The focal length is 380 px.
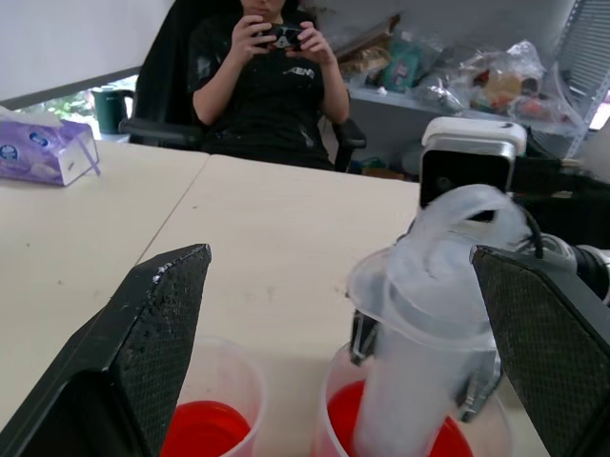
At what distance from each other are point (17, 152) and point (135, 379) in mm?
547

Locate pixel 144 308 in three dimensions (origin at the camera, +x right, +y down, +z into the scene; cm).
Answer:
(-2.8, 1.4, 6.6)

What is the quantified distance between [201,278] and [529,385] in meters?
0.08

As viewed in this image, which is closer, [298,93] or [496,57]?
[298,93]

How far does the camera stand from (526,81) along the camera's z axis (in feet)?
4.33

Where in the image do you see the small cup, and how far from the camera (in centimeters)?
(212, 408), 23.4 centimeters

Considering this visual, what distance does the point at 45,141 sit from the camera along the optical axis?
0.49 meters

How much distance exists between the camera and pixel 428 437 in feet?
0.63

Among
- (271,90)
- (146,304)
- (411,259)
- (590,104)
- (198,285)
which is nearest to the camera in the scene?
(146,304)

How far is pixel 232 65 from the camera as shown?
3.036 feet

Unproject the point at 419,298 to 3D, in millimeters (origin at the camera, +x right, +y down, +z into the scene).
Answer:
(43, 25, 138)

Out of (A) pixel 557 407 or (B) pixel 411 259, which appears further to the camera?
(B) pixel 411 259

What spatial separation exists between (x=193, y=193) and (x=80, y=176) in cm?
16.0

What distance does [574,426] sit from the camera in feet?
0.21

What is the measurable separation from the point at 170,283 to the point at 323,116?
1048mm

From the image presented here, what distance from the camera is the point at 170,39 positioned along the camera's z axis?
3.327ft

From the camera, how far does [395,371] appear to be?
6.63 inches

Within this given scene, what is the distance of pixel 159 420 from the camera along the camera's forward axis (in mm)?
69
